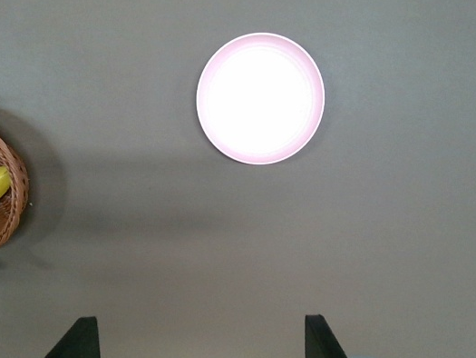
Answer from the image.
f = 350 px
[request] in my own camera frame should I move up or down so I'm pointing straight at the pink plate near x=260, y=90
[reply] Up.
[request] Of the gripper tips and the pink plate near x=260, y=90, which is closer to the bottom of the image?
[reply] The gripper tips.
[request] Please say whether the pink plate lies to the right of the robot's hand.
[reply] Yes.
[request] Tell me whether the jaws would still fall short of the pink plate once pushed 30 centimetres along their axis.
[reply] Yes.
